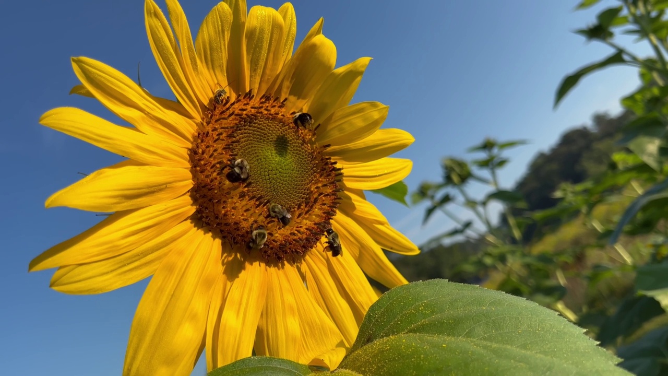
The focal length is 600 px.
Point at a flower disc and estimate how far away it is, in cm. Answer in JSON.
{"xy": [266, 177], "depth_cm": 36.4}
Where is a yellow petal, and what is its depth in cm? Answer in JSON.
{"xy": [116, 235], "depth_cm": 27.9}
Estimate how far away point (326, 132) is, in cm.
37.2
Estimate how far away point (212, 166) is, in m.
0.332
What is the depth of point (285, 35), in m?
0.348
